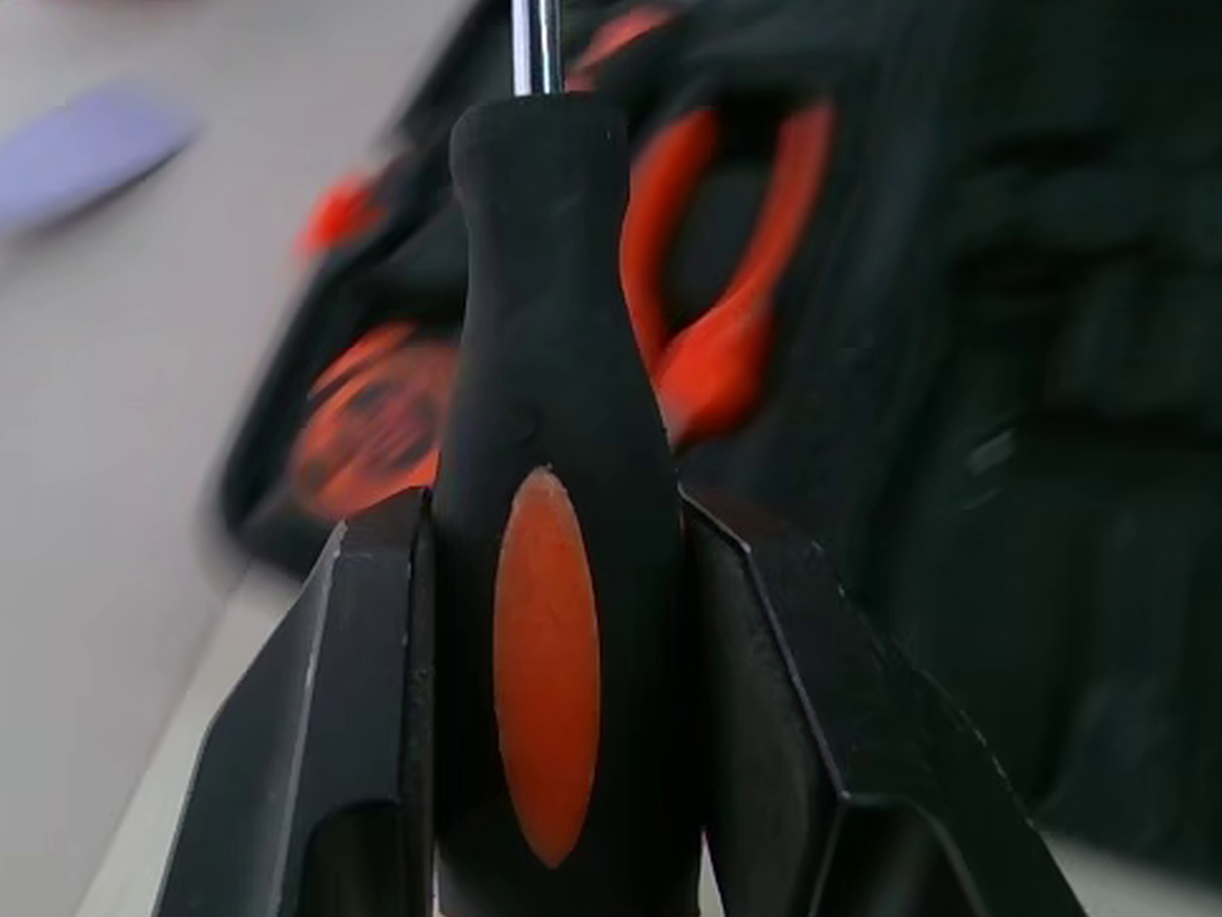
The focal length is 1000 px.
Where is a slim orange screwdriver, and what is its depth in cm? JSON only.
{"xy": [565, 807], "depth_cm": 7.5}
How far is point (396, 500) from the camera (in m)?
0.089
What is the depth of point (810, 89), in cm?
24.6
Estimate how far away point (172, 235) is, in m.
0.371
